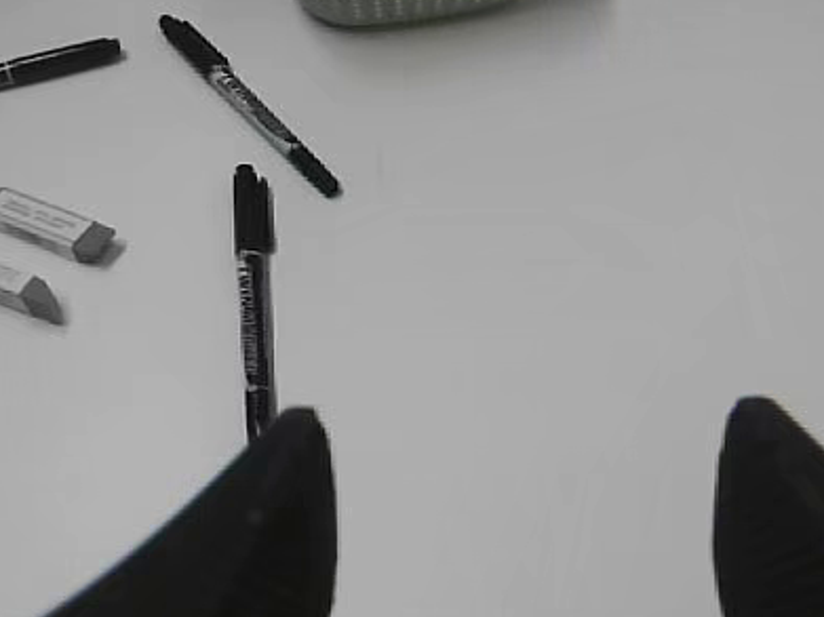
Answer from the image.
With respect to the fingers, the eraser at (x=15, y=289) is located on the left.
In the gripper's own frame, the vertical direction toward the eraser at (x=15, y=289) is down.
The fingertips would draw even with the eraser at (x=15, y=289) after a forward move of 26.2 centimetres.
